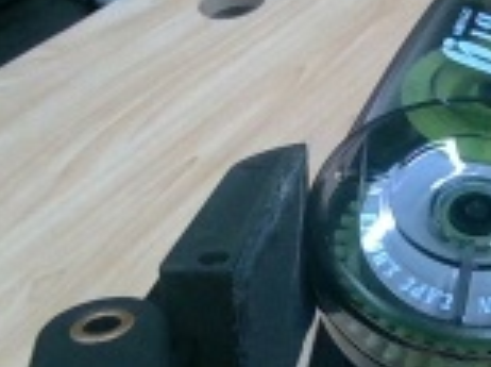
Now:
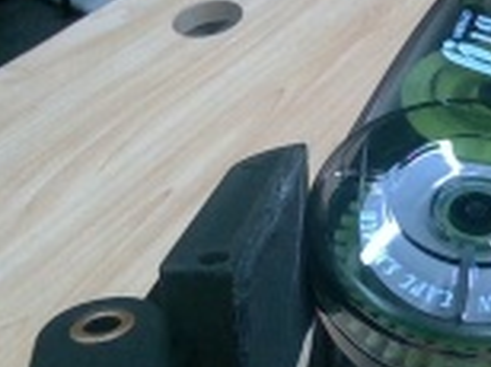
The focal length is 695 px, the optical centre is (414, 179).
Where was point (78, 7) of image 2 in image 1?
[102, 2]
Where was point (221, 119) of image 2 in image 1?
[245, 94]
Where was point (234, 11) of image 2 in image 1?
out of view
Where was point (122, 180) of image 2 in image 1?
[152, 148]
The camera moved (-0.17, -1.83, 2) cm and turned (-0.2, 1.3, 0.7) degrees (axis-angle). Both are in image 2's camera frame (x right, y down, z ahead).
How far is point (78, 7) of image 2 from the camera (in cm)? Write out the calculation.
Same point in image 1: (102, 2)
Lens distortion: small
Without the rotation = (102, 2) rotated by (0.2, -1.3, -0.7) degrees = (80, 1)
Parallax in y = 1 - 7 = -6 px, too small to triangulate
Depth by eye ≈ 163.4 cm
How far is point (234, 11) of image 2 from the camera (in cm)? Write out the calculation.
Same point in image 1: out of view, so can't triangulate
Depth by eye ≈ 49.4 cm
